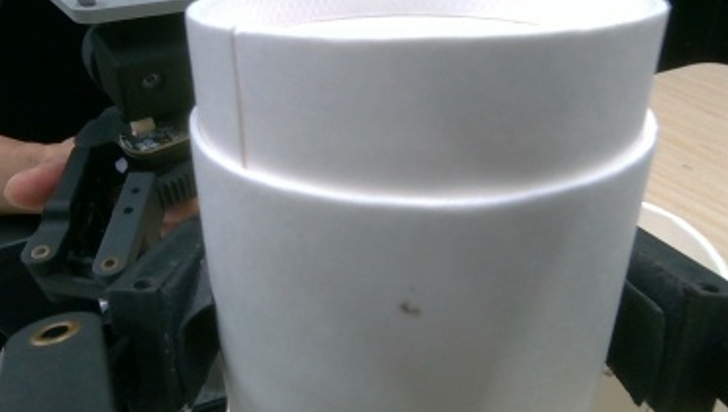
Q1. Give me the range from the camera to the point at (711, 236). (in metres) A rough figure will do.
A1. about 0.30 m

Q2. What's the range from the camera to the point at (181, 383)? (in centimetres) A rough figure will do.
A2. about 7 cm

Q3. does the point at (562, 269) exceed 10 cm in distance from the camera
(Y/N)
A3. N

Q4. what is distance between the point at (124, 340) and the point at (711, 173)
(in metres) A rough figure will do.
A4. about 0.44 m

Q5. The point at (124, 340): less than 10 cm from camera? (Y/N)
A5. Y

